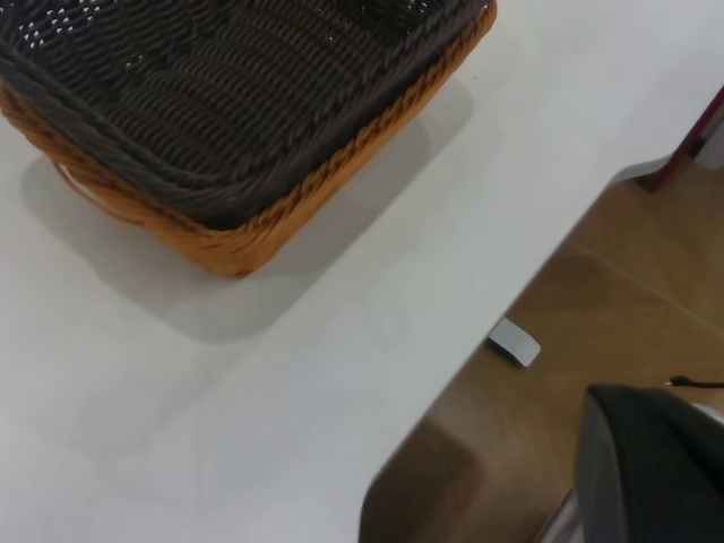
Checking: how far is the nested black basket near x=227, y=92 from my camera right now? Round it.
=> 53 cm
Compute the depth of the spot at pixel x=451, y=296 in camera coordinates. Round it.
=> 47 cm
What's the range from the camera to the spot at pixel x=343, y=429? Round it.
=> 42 cm
